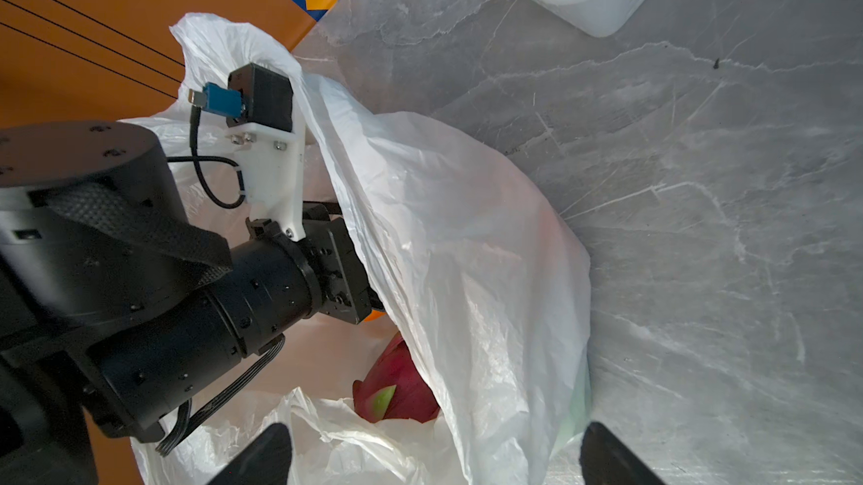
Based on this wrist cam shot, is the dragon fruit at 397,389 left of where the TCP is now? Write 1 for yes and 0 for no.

1

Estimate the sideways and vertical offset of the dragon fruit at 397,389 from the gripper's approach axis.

left 2.5 cm; down 11.0 cm

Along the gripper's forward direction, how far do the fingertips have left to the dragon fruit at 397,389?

around 11.5 cm

